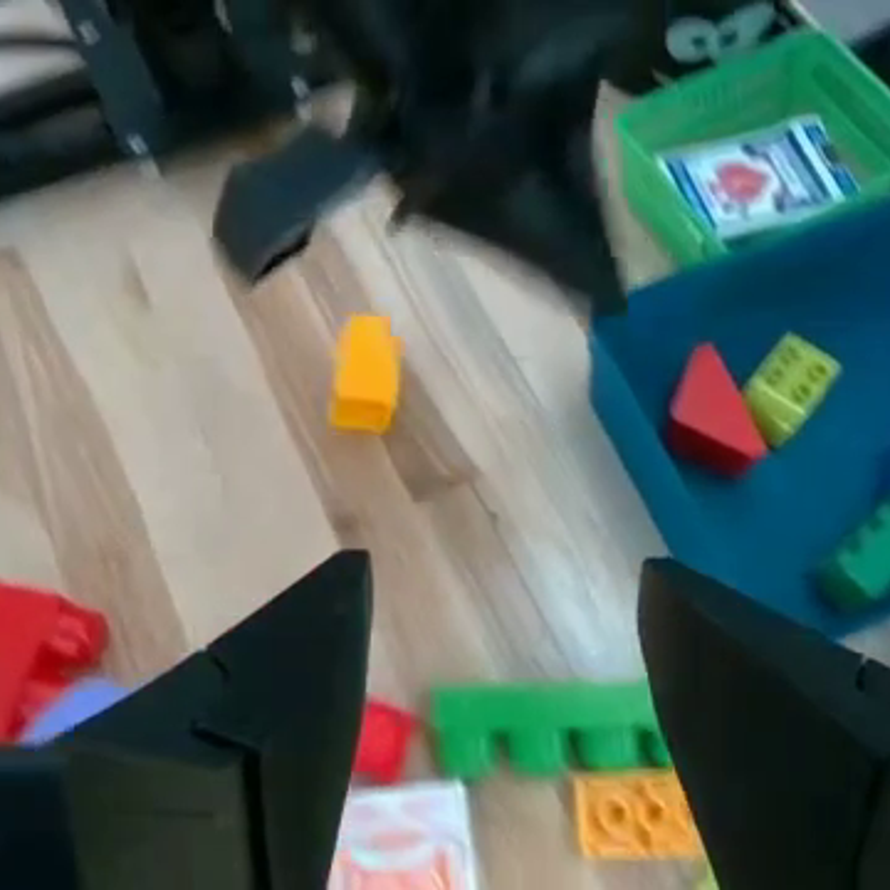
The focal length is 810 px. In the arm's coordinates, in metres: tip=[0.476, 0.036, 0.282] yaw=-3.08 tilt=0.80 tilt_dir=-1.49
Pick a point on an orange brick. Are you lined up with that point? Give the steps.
Orange brick: at (641, 804)
Spot straight below the gripper: (469, 752)
Offset right in the picture ~ 0.073 m
Offset up in the picture ~ -0.021 m
Picture right, in the arm's axes = (cos(yaw), sin(yaw)) = (cos(-3.08), sin(-3.08)) = (-0.998, -0.062)
Picture up, in the arm's axes = (-sin(yaw), cos(yaw)) = (0.062, -0.998)
Move = offset right * picture right + offset up * picture up = 0.073 * (-0.998, -0.062) + (-0.021) * (0.062, -0.998) = (-0.074, 0.016) m
New position = tip + move = (0.476, 0.036) + (-0.074, 0.016) = (0.402, 0.052) m
Length of the move = sqrt((-0.074)**2 + 0.016**2) = 0.076 m
Lined up (within 0.02 m)? 0.076 >= 0.02, so no
